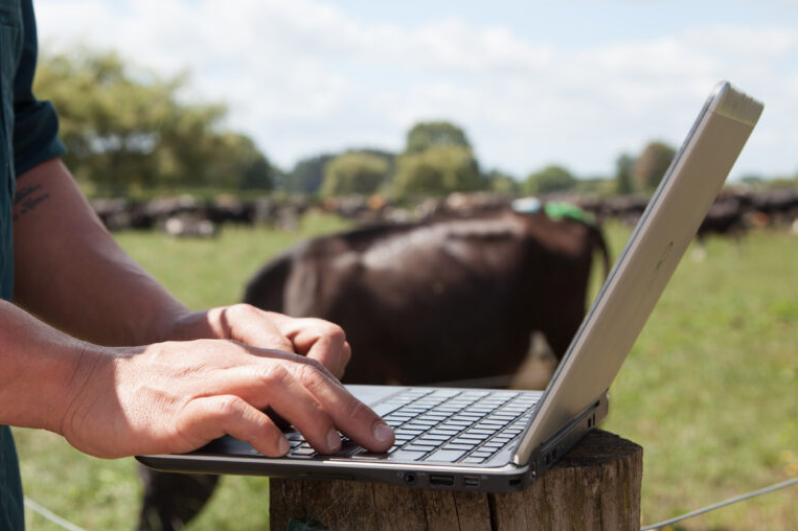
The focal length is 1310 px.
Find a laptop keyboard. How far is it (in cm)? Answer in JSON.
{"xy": [443, 425], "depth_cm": 74.3}
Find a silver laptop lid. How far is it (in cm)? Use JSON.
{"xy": [645, 263], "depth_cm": 68.1}
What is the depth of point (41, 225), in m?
0.891
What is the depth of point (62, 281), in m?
0.875
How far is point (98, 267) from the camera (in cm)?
86.9
